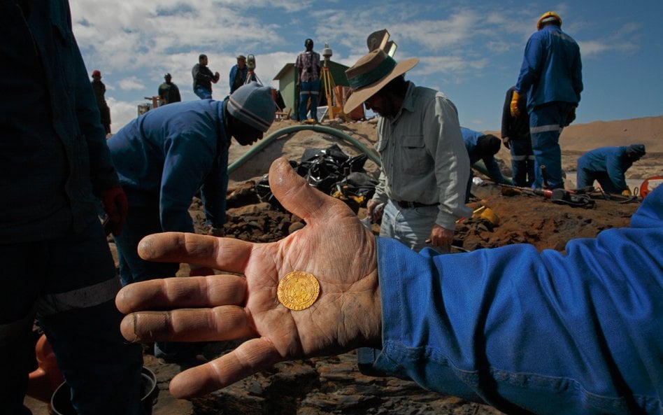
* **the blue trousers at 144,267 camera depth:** 2.82 meters.
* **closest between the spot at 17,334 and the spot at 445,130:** The spot at 17,334.
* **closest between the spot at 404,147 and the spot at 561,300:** The spot at 561,300.
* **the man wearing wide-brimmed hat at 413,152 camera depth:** 2.80 meters.
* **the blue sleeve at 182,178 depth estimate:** 2.59 meters.
